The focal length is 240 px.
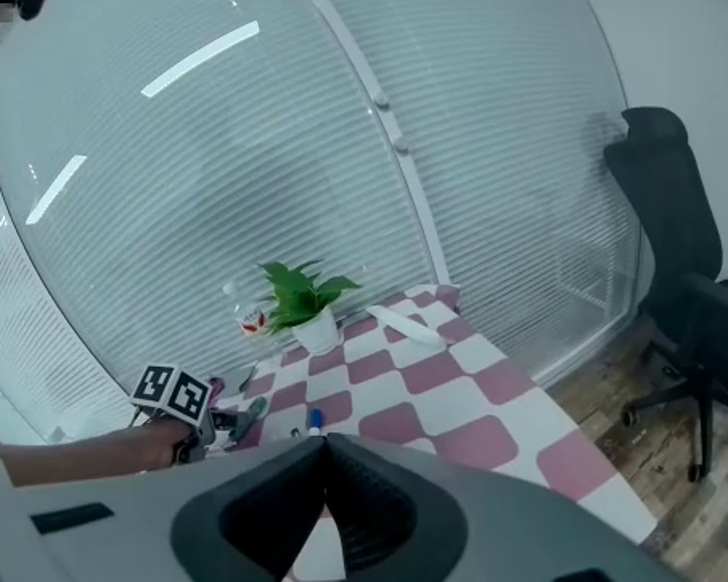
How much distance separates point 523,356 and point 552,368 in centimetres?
21.0

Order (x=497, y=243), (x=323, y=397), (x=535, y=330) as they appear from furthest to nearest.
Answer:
(x=535, y=330)
(x=497, y=243)
(x=323, y=397)

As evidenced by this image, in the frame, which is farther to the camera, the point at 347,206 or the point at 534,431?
the point at 347,206

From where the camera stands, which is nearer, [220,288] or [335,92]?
[335,92]

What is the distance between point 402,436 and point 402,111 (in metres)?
0.652

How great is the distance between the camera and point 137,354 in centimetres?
55.8

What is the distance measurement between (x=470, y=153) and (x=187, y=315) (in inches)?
34.40

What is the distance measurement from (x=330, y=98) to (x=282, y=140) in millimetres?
149

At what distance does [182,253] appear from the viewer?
0.517 metres

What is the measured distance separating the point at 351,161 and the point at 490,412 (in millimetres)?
562

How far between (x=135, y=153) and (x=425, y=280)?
0.835 m

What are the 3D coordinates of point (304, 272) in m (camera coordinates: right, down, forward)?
(-0.148, -0.048, 0.595)

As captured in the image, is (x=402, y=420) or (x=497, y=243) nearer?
(x=402, y=420)

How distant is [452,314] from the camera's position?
1.552 feet

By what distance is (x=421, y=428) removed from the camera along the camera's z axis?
283 mm

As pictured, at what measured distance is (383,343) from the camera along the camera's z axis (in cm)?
48.0

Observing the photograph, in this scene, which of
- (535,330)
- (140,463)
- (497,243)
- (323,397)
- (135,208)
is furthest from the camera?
(535,330)

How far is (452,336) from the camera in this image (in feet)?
1.359

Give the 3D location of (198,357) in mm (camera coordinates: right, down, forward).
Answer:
(-495, 196, 611)

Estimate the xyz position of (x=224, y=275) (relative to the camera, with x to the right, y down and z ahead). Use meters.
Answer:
(-0.356, -0.044, 0.560)

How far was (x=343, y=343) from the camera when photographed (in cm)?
53.7

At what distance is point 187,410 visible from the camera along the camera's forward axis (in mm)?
241

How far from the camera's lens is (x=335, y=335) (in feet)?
1.725
